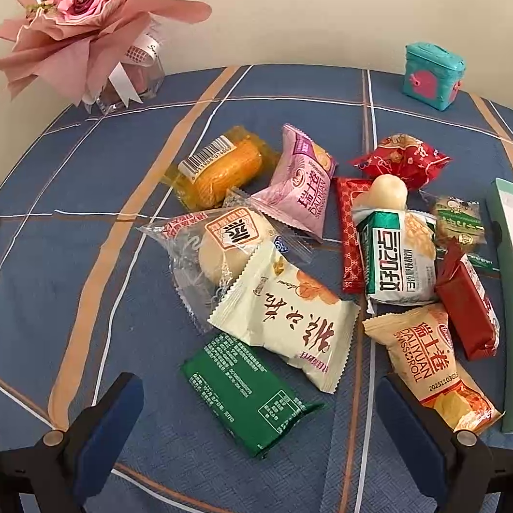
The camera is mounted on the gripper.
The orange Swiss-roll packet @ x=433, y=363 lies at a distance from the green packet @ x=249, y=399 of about 4.3 inches.
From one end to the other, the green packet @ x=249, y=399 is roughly 2.8 inches.
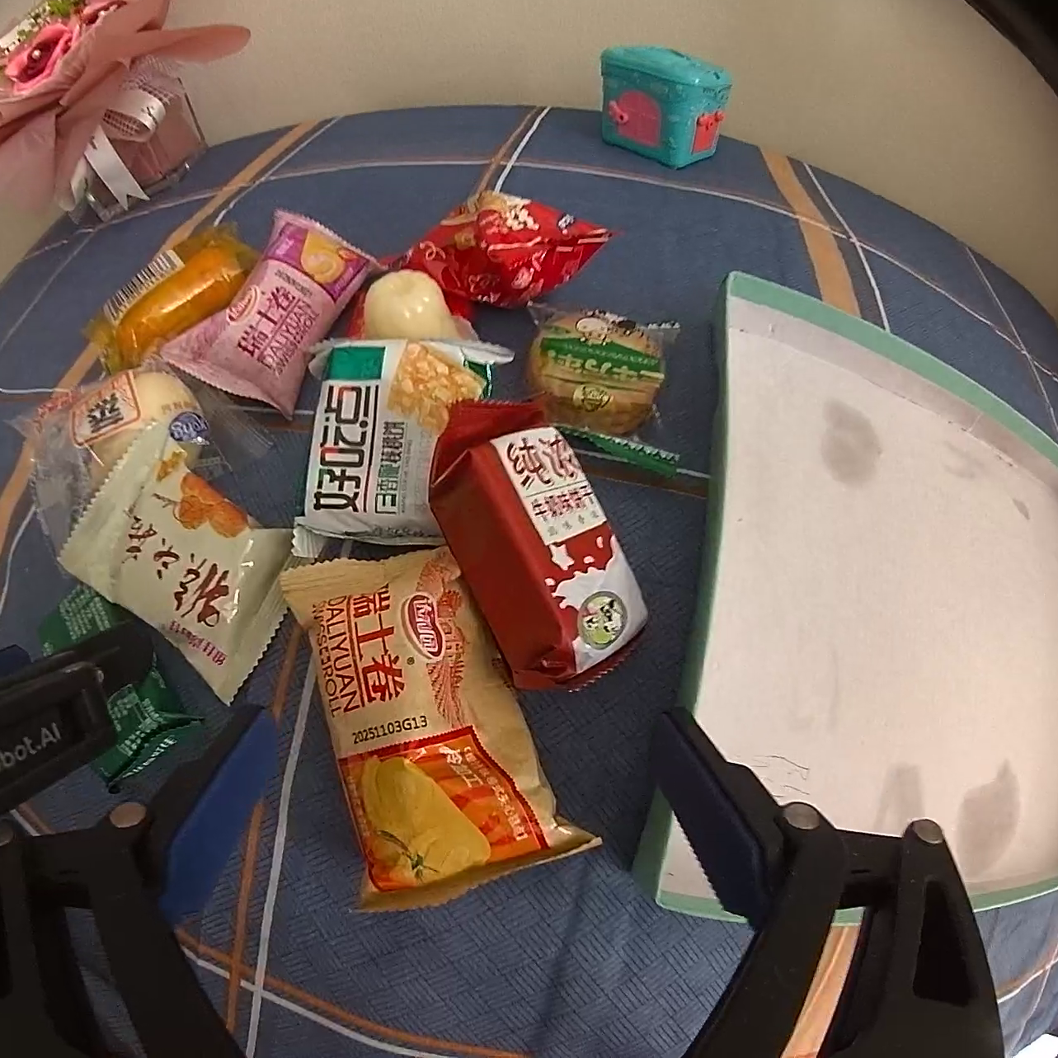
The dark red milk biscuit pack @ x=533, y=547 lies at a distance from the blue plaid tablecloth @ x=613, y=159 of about 12.7 inches.
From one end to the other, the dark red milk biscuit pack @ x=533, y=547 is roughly 3.1 inches.
